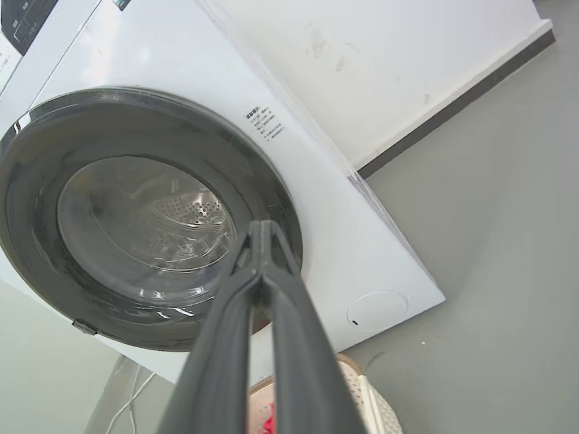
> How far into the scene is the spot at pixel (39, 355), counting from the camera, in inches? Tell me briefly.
The spot at pixel (39, 355) is at a depth of 41.5 inches.
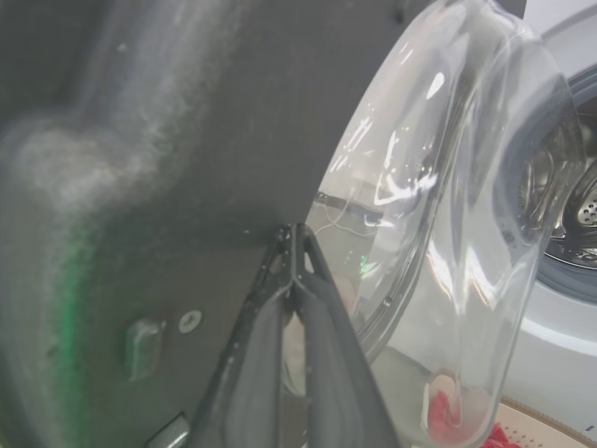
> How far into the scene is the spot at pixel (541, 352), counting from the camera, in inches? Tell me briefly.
The spot at pixel (541, 352) is at a depth of 19.3 inches.
